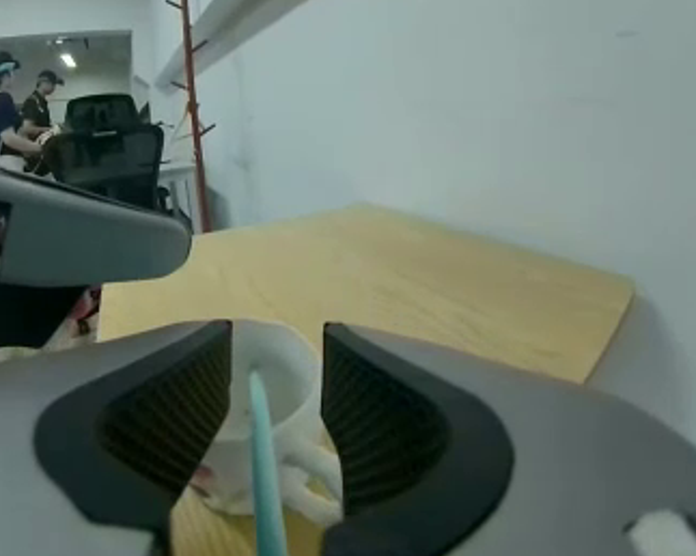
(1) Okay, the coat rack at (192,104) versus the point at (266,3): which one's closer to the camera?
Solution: the point at (266,3)
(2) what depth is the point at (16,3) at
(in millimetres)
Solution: 1341 millimetres
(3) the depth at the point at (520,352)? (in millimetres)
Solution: 316 millimetres
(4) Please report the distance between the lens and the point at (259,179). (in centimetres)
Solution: 127.6 centimetres
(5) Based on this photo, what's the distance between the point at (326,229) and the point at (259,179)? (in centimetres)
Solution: 77.2 centimetres
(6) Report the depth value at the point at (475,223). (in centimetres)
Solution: 59.9 centimetres
